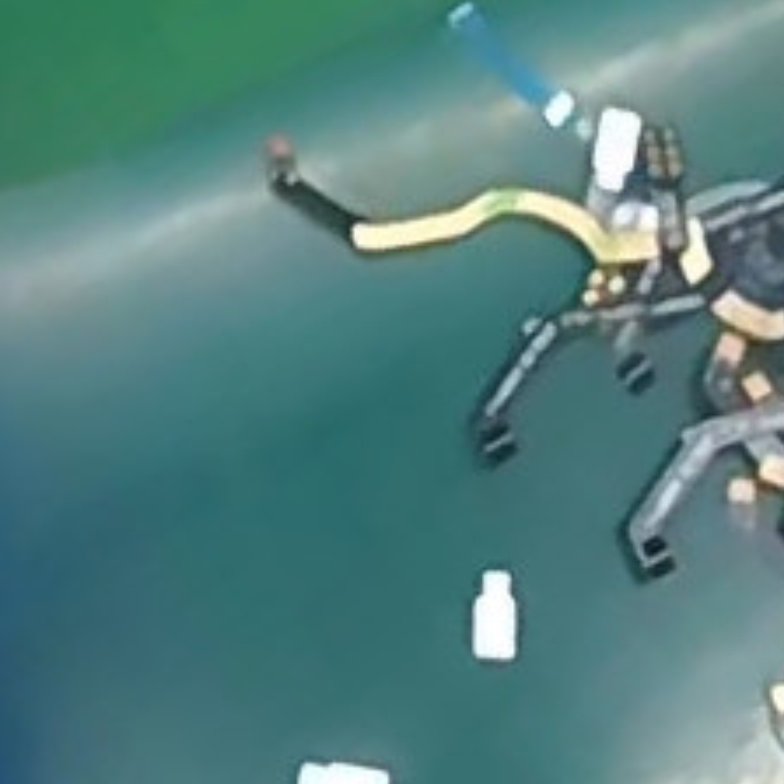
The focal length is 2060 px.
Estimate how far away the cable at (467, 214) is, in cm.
25.9
